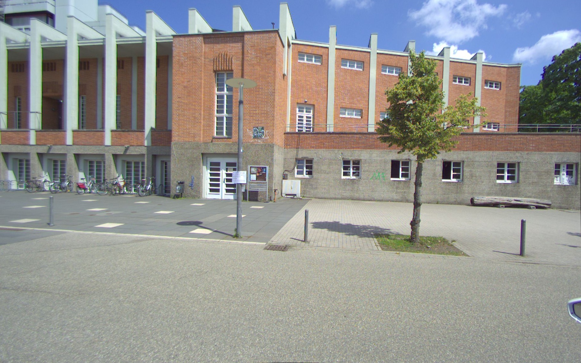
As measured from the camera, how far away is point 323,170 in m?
18.8

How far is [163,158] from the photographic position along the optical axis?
66.0ft

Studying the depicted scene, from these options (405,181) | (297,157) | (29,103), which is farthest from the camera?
(29,103)

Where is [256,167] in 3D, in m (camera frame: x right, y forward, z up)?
(-1.92, 15.91, 0.85)

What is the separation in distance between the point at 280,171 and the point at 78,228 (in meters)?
12.1

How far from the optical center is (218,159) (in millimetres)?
17077

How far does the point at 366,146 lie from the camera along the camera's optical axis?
18372mm

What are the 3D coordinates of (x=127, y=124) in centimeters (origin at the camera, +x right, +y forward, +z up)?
(-1250, 2256, 431)

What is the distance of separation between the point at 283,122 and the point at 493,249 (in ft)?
48.3

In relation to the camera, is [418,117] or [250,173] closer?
[418,117]

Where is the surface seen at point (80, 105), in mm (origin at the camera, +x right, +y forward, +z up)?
(-16571, 23327, 5908)

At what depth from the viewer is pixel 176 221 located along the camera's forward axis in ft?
30.4

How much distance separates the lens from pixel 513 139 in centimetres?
1711

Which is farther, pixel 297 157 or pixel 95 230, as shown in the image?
pixel 297 157

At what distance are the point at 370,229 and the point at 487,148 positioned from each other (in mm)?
12794

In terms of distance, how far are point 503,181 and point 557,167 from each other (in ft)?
10.0

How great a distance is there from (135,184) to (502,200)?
867 inches

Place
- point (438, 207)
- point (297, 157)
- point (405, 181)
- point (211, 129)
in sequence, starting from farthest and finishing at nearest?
point (297, 157) > point (405, 181) > point (211, 129) > point (438, 207)

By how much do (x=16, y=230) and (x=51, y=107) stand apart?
23.0m

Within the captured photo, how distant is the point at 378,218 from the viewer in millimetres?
11052

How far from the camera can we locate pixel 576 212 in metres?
14.6

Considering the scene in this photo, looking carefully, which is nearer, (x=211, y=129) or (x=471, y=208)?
(x=471, y=208)

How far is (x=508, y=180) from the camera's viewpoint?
17449mm
